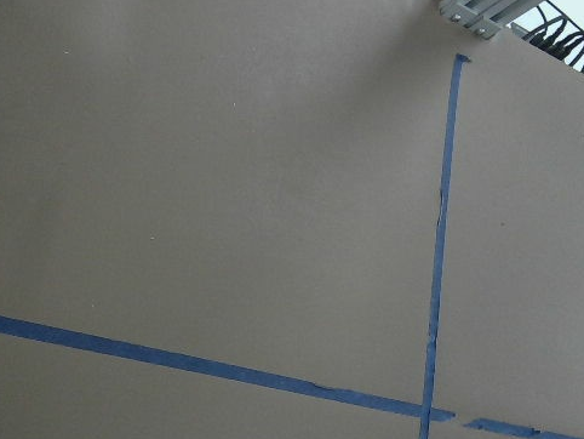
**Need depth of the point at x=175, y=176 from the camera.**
40.6 centimetres

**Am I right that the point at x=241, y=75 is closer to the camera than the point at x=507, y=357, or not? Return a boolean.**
True

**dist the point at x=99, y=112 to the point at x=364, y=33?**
25.6 centimetres

